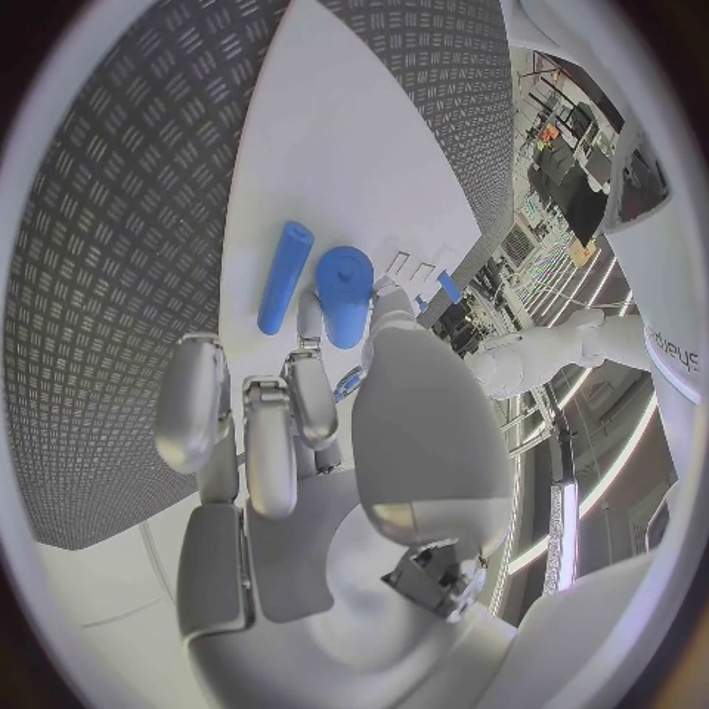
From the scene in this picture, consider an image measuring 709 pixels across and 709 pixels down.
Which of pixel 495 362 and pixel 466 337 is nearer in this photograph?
pixel 495 362

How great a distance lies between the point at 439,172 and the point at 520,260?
2.674 m

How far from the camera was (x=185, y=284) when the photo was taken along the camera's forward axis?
0.068 meters

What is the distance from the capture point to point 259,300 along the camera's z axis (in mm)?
102

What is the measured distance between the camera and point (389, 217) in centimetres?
11.9

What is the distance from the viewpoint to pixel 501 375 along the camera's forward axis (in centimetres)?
34.0

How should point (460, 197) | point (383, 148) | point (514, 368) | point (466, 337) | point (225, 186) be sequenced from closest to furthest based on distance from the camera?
point (225, 186) → point (383, 148) → point (460, 197) → point (514, 368) → point (466, 337)

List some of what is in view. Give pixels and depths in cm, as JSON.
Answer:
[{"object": "slim blue bar", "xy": [284, 275], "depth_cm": 8.2}]

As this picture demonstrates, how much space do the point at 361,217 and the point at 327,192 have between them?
3.0cm

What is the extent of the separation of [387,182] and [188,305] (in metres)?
0.115

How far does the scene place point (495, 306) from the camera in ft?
2.194

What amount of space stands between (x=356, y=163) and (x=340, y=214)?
24 millimetres

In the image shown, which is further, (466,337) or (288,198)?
(466,337)

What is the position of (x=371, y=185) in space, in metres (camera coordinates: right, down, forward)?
(0.013, -0.071, 0.091)

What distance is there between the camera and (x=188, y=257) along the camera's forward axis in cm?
6.2

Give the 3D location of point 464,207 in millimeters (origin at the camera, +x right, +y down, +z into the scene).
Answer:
(128, -128, 173)

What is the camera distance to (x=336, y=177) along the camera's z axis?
0.077 metres

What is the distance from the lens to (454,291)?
0.834ft
